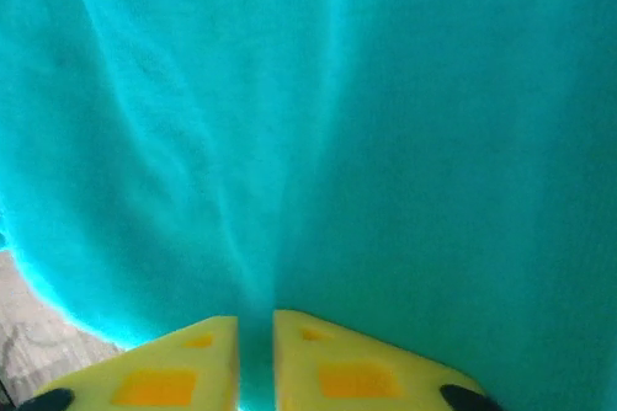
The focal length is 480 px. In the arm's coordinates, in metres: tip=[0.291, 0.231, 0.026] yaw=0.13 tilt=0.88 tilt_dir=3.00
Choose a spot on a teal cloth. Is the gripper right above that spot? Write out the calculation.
Teal cloth: pixel (333, 89)
Where the gripper would land: (264, 332)
Error right in the picture ≈ 0.011 m
Error up in the picture ≈ 0.048 m
Picture right, in the arm's axes = (cos(yaw), sin(yaw)) = (cos(0.13), sin(0.13)) = (0.992, 0.130)
Picture up, in the arm's axes = (-sin(yaw), cos(yaw)) = (-0.130, 0.992)
Move = error right · picture right + error up · picture up = 0.011 · (0.992, 0.130) + 0.048 · (-0.130, 0.992) = (0.005, 0.049) m
New position = tip + move = (0.291, 0.231) + (0.005, 0.049) = (0.296, 0.280) m
Length of the move = √(0.005² + 0.049²) = 0.049 m
Lined up (within 0.02 m)? 0.049 ≥ 0.02, so no
